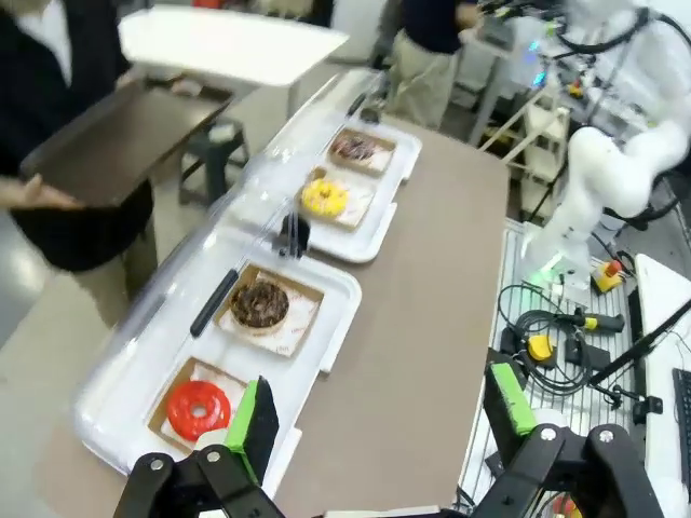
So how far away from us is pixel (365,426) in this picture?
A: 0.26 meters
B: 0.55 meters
B: 0.55 meters
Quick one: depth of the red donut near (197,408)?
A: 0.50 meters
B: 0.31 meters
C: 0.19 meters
A: 0.50 meters
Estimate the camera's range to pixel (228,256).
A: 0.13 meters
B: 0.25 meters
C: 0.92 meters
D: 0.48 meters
D: 0.48 meters
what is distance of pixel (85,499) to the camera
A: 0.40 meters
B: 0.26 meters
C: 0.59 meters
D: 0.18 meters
A: 0.40 meters
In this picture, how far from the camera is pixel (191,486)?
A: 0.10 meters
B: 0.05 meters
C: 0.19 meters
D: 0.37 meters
A: 0.10 meters
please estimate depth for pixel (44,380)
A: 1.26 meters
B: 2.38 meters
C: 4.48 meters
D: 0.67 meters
A: 1.26 meters
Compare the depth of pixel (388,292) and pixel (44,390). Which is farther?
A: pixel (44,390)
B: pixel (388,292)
A: pixel (44,390)
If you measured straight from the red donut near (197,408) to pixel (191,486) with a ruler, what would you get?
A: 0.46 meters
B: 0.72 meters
A: 0.46 meters
